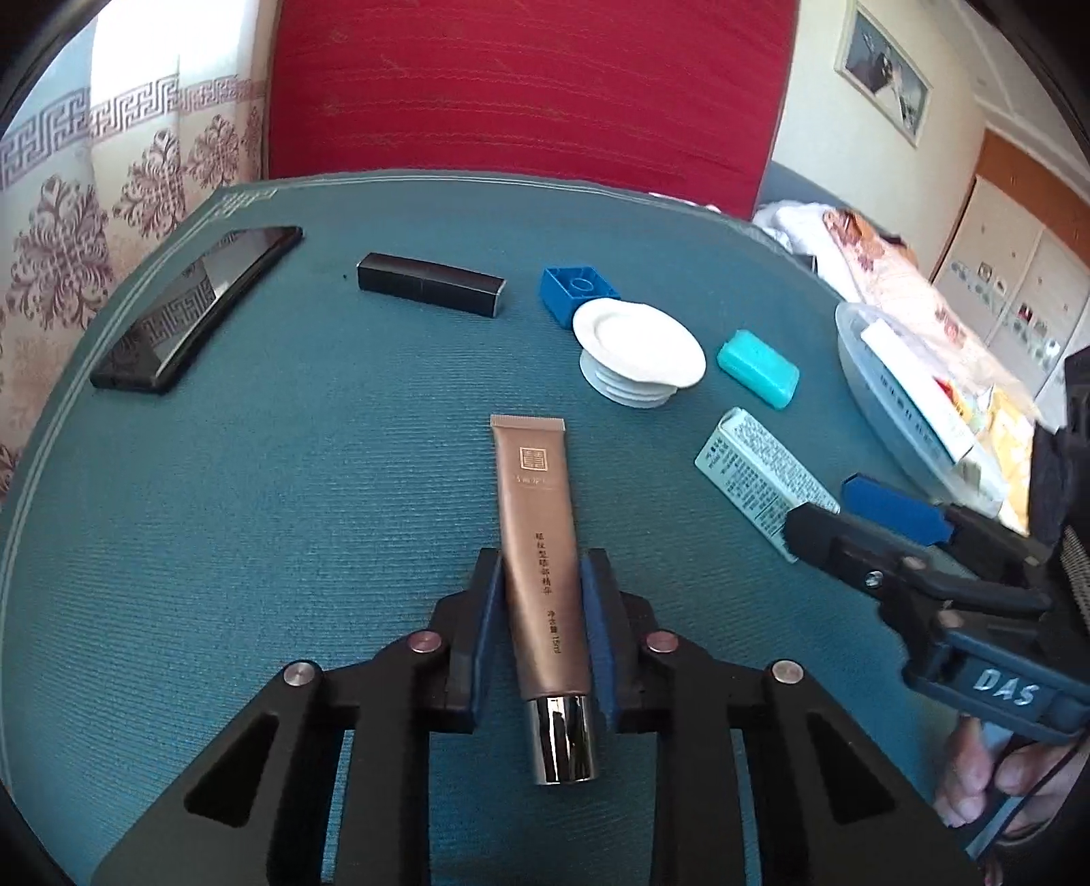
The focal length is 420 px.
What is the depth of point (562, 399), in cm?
18.2
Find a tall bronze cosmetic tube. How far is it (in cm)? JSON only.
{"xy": [531, 465], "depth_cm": 14.4}
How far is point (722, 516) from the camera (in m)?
0.158
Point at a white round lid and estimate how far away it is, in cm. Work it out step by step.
Pixel: (641, 343)
Edges: (576, 310), (703, 374)
Size in pixels = sqrt((703 - 576)**2 + (374 - 310)**2) = 142 px
Physical size ~ 6.6 cm
Depth = focal length * physical size / size in pixels = 420 * 6.6 / 142 = 19.5 cm
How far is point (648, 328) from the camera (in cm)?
19.6
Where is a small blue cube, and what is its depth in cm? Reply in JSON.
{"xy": [565, 287], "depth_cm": 21.9}
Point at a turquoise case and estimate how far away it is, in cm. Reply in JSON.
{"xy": [743, 358], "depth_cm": 21.2}
